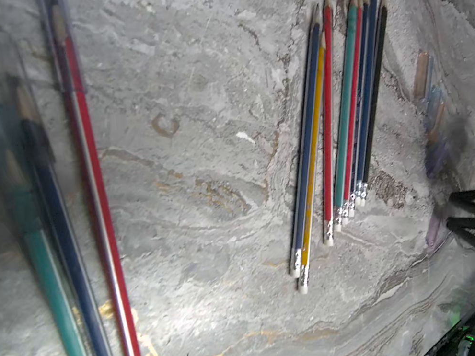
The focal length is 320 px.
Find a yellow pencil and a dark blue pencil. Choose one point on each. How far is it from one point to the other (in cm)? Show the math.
Yellow pencil: at (315, 127), depth ≈ 23.6 cm
Dark blue pencil: at (315, 25), depth ≈ 23.6 cm
Offset in the image plane ≈ 7.0 cm
Depth offset = 23.6 - 23.6 = 0.0 cm
Straight-line distance = sqrt(offset in the image plane^2 + depth offset^2) = sqrt(7.0^2 + 0.0^2) = 7.0 cm
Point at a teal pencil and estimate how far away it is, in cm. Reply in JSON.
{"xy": [351, 25], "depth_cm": 25.9}
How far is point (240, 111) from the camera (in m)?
0.197
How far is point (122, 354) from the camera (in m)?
0.156
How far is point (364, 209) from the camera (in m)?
0.285
